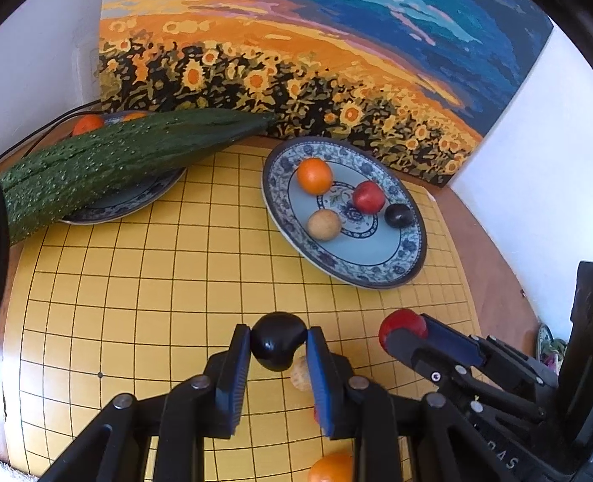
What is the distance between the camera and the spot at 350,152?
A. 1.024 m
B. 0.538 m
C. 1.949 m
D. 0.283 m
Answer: D. 0.283 m
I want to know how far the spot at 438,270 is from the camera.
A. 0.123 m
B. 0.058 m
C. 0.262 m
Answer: C. 0.262 m
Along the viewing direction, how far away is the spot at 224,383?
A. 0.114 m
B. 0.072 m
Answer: B. 0.072 m
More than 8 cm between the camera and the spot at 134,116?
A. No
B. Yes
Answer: B. Yes
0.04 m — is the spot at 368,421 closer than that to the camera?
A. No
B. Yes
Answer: A. No
